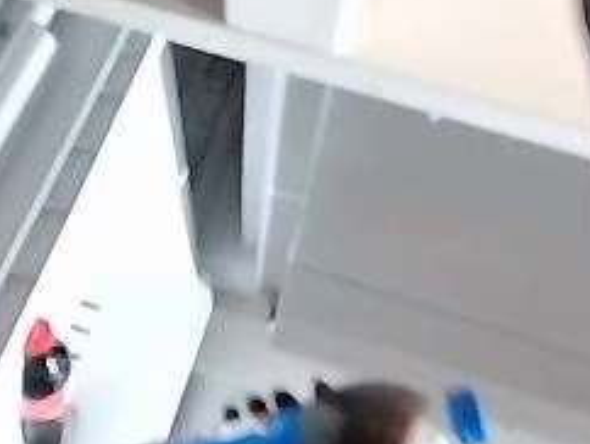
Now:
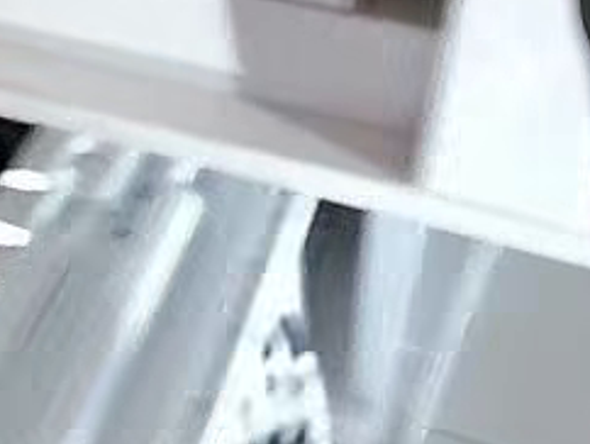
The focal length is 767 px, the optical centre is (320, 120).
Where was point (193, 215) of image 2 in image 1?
[48, 54]
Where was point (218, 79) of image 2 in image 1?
out of view
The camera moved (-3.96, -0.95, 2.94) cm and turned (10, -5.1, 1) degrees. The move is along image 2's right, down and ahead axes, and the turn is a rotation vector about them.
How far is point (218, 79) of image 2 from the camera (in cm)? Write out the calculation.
Match in image 1: out of view, so can't triangulate
Estimated depth ≈ 26.4 cm
